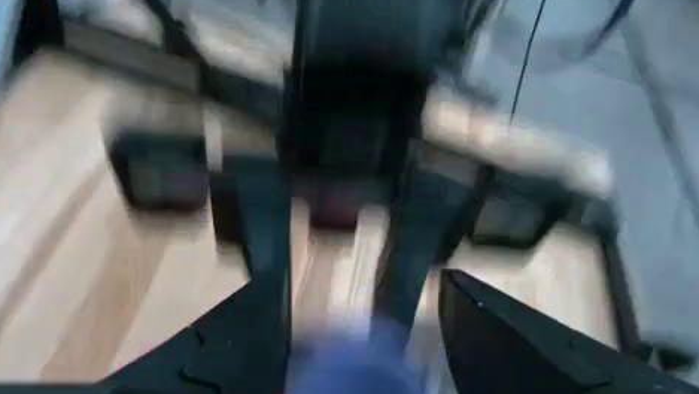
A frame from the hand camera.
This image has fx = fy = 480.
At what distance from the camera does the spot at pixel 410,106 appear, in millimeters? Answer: 188mm
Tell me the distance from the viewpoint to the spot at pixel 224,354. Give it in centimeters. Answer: 6.6cm
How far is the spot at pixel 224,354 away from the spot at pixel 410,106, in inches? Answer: 5.5in
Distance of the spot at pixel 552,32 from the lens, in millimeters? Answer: 3058mm
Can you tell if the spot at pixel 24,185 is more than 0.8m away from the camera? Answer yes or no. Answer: No
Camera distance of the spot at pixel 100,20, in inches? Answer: 23.2in
